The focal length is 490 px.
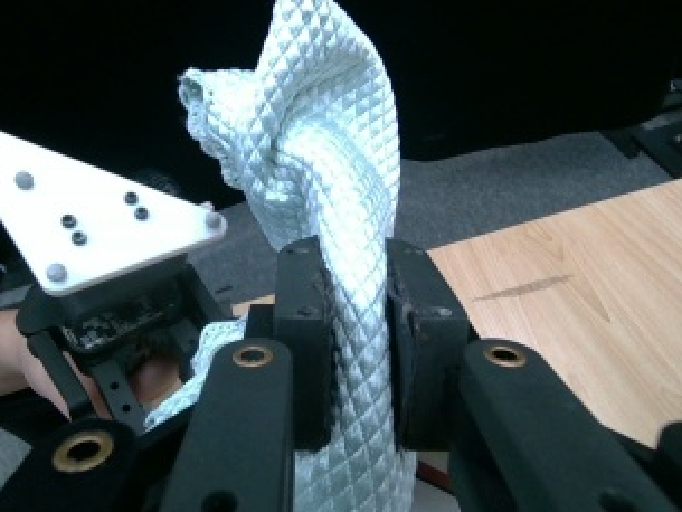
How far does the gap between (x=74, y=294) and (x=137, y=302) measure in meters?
0.029

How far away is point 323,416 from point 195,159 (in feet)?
3.930

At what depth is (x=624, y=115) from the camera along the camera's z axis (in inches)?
49.71

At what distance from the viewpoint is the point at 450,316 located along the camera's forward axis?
0.078 m

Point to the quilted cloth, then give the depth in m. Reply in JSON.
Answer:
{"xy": [329, 155], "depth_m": 0.106}

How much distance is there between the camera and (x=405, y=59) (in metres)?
1.050

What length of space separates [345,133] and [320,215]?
26 millimetres

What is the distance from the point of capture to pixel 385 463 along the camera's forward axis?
0.278 feet

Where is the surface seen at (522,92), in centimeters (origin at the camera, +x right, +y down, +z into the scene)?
(42.2, -38.2, 116.3)

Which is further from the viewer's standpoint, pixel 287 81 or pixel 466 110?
pixel 466 110

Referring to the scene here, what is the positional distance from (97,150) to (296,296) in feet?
3.932

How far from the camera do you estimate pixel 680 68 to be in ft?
4.231

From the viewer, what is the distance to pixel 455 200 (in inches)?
55.32

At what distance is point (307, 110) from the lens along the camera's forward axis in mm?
113

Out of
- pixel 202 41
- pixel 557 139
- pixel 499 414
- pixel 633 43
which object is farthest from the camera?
pixel 557 139

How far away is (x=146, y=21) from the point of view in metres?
0.925

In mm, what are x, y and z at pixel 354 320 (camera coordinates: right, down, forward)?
(2, 12, 88)

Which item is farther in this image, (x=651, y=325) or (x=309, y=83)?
(x=651, y=325)
